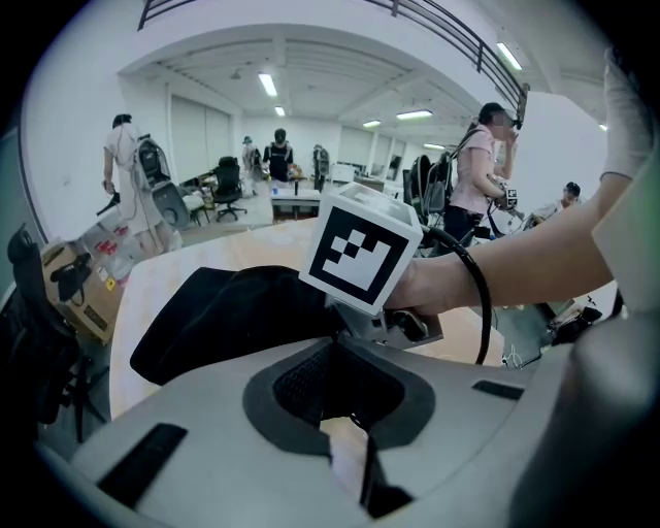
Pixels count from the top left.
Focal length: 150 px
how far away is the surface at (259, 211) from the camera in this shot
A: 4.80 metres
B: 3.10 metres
B: 3.10 metres
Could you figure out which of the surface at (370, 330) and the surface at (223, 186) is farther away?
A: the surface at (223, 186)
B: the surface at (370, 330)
A: the surface at (223, 186)
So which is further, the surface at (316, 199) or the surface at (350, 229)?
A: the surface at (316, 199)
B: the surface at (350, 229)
A: the surface at (316, 199)
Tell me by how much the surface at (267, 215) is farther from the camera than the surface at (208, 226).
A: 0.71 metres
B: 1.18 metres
A: 0.71 metres
